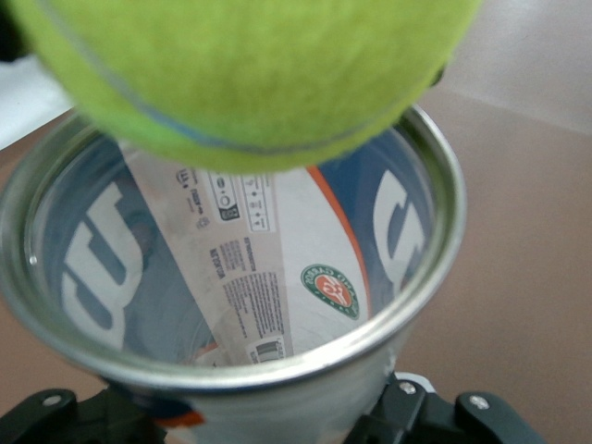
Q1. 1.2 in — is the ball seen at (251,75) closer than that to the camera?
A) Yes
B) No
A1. B

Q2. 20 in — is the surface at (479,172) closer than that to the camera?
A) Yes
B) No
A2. A

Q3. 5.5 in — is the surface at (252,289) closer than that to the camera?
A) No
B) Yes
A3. A

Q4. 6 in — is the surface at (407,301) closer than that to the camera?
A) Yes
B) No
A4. A

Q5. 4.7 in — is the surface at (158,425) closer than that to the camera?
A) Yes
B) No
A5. A

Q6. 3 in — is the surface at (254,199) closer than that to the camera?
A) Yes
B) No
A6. B

